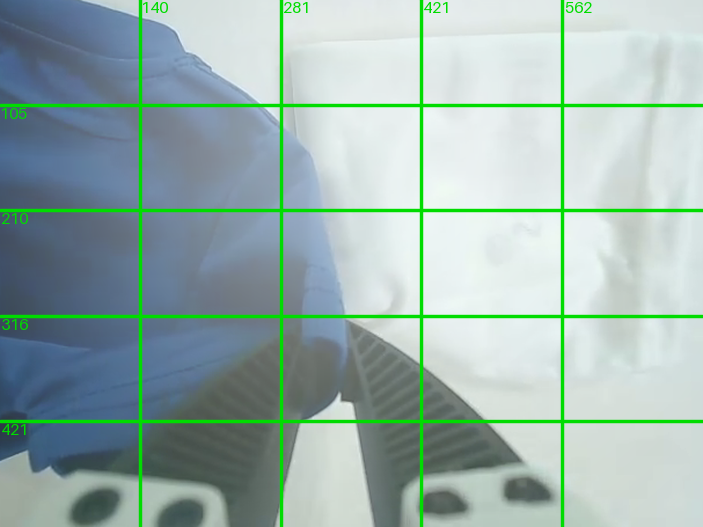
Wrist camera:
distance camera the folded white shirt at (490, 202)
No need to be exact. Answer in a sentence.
From where the picture was taken, the folded white shirt at (490, 202) is about 21cm away.
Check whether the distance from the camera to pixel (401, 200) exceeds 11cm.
yes
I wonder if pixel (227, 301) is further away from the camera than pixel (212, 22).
no
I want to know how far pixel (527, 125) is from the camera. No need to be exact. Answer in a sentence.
Pixel (527, 125) lies at roughly 21cm from the camera.
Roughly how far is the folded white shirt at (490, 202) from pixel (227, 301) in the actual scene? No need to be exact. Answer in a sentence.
The real-world distance between the folded white shirt at (490, 202) and pixel (227, 301) is approximately 11cm.
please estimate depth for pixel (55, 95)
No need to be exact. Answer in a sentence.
The range from the camera to pixel (55, 95) is 19cm.
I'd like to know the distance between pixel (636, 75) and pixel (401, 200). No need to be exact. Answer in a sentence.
The real-world distance between pixel (636, 75) and pixel (401, 200) is approximately 11cm.
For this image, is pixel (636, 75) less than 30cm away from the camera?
yes
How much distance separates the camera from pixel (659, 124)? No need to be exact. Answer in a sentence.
The photo places pixel (659, 124) at a depth of 21cm.
